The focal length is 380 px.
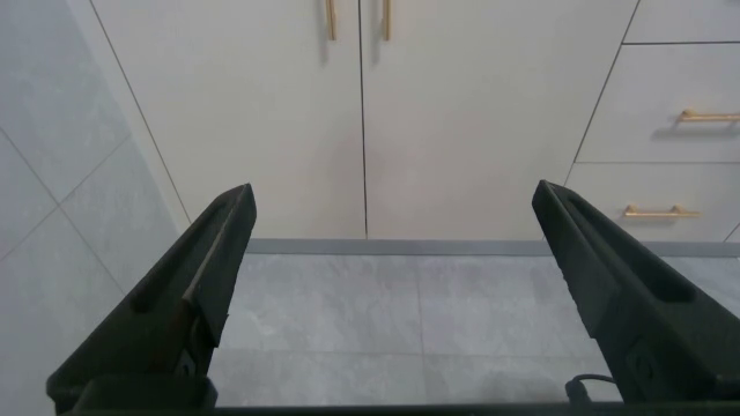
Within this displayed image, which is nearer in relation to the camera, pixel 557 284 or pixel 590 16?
pixel 590 16

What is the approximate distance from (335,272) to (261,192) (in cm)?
31.1

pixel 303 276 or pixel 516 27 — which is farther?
pixel 303 276

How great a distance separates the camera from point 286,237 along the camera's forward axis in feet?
3.056

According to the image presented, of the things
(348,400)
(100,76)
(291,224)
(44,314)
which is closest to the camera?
(44,314)

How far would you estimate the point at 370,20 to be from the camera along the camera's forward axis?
1.924 feet

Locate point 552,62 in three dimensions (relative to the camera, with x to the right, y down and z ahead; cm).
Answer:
(30.9, -25.8, 63.1)

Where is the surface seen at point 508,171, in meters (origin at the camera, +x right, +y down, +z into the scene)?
(0.291, -0.089, 0.790)

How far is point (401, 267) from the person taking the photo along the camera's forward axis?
40.12 inches

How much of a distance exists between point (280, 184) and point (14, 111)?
438 millimetres

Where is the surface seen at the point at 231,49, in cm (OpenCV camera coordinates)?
(-23.3, -27.6, 61.7)

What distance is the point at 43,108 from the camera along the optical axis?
52.5 cm

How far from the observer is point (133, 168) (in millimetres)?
726

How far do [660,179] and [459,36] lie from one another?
576mm

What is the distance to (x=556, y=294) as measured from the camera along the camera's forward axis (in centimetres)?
94.4

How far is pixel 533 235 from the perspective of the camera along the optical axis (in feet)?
3.024

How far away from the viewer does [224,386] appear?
78.3 centimetres

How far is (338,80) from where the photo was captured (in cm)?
65.5

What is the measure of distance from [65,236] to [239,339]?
1.419 feet

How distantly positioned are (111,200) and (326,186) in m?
0.407

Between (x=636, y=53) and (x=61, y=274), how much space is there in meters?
0.994

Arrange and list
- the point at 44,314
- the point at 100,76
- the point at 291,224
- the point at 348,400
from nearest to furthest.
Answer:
the point at 44,314 → the point at 100,76 → the point at 348,400 → the point at 291,224

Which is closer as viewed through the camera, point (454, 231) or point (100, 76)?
point (100, 76)
